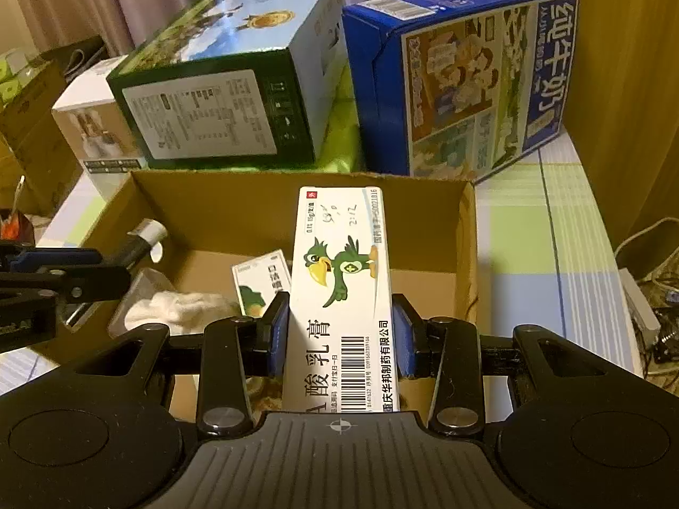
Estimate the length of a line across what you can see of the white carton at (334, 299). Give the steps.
True size ≈ 3.4 cm
Endpoints: (290, 299), (390, 299)
Size in pixels = 390 − 290 = 100 px
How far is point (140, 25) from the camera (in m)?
1.324
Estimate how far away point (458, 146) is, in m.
0.414
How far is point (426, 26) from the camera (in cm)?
30.3
